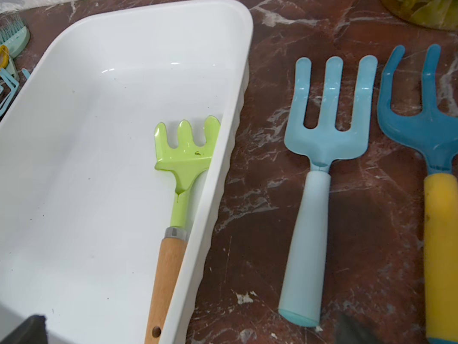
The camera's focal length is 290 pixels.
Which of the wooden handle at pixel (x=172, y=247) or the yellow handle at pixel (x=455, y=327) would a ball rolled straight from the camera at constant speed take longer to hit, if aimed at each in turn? The wooden handle.
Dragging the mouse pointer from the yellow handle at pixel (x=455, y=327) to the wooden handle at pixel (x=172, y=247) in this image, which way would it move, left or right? Left.
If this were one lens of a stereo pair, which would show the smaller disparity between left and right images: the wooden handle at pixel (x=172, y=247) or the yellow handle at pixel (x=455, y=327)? The wooden handle.
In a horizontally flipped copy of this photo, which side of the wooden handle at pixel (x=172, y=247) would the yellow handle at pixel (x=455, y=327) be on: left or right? Left.
